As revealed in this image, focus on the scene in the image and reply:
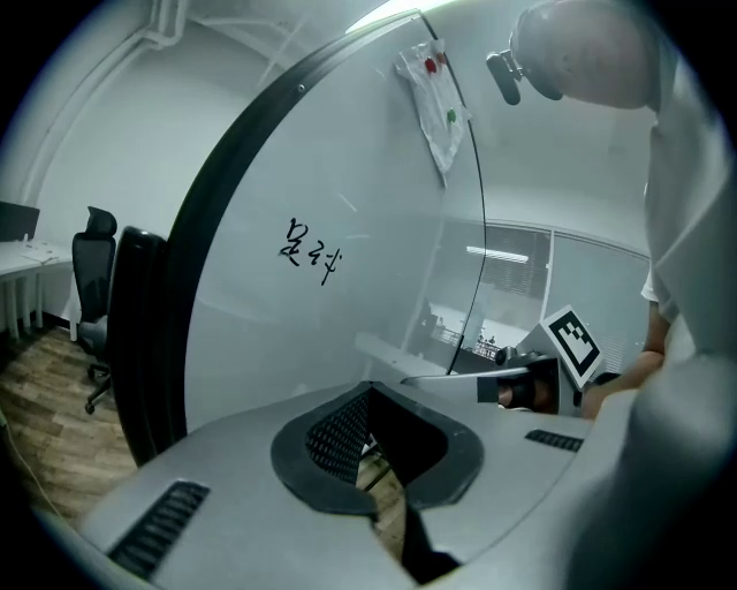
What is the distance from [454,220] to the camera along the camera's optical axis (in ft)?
1.085

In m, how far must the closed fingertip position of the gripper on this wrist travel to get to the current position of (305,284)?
0.080

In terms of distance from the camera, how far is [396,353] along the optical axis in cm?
26.7

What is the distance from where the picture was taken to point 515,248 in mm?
1379

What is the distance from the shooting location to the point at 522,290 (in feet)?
4.278

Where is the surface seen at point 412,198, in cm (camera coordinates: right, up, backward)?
(5.3, 11.8, -18.8)

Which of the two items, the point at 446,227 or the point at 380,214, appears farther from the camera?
the point at 446,227

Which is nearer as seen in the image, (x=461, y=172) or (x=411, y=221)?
(x=411, y=221)

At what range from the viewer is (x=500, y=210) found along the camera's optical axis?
1.483 metres

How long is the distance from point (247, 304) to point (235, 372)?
45 millimetres

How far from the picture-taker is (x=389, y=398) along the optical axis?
8.2 centimetres

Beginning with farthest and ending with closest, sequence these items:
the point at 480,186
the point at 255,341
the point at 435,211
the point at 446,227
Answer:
the point at 480,186 > the point at 446,227 > the point at 435,211 > the point at 255,341

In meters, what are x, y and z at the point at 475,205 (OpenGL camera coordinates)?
(0.355, 0.306, -0.488)

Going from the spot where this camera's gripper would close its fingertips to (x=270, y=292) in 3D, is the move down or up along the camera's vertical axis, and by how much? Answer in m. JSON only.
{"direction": "up", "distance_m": 0.057}

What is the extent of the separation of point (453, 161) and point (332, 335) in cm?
36.4

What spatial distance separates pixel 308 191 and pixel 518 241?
2.035 meters

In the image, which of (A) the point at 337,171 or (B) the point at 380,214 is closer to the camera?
(A) the point at 337,171

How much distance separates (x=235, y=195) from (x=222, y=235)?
21mm

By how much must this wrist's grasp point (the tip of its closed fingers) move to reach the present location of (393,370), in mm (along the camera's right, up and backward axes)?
(34, -70, -168)

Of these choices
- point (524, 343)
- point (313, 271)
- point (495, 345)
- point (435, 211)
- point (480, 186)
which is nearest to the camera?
point (313, 271)

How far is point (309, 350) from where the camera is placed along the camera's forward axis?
0.131 m

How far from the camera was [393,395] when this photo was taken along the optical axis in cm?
8.4

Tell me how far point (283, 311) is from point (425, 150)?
25.4 cm

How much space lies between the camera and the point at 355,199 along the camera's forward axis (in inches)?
4.98

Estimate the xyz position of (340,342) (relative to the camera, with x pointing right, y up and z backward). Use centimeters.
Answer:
(-2.6, -4.2, -15.7)

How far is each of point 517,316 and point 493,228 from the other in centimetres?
92.0

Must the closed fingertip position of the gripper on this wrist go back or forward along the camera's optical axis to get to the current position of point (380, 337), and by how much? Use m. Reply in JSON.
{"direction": "forward", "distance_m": 0.103}
